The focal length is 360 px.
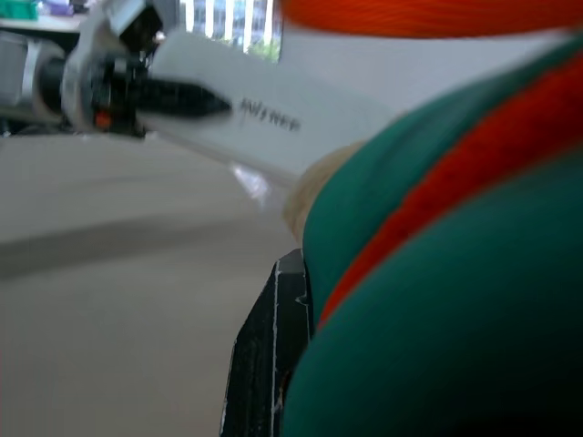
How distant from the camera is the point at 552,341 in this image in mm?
51

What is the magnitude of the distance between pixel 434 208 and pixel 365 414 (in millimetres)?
37

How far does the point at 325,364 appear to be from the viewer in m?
0.065

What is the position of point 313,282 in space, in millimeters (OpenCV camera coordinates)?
(6, 13, 74)

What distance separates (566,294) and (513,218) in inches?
0.50

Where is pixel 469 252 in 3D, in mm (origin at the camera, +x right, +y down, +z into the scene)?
(29, 5, 56)

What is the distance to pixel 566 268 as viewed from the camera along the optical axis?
51 mm

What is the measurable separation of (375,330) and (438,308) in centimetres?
1.1

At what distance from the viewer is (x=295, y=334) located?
0.220 ft

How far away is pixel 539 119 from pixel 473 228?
2.0 centimetres

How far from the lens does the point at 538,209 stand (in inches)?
2.09

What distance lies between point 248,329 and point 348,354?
0.068 feet

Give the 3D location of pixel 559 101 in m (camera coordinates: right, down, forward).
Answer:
(0.043, -0.019, 0.056)

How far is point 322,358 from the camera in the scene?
0.218 feet

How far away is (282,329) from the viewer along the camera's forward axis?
67 millimetres

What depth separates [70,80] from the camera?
0.849 ft

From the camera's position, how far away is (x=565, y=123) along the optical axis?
0.055m
